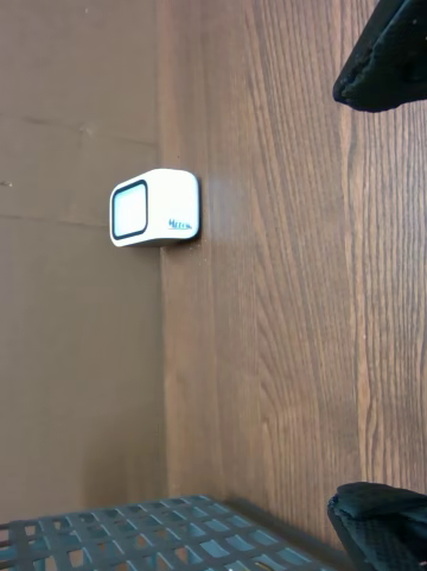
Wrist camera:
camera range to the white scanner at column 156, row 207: 19.3in
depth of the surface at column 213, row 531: 12.4in
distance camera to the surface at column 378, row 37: 2.8in
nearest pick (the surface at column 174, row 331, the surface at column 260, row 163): the surface at column 260, row 163
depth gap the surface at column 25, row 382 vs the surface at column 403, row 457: 10.4in
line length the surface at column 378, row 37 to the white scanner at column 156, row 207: 17.1in
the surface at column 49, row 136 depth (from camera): 22.5in
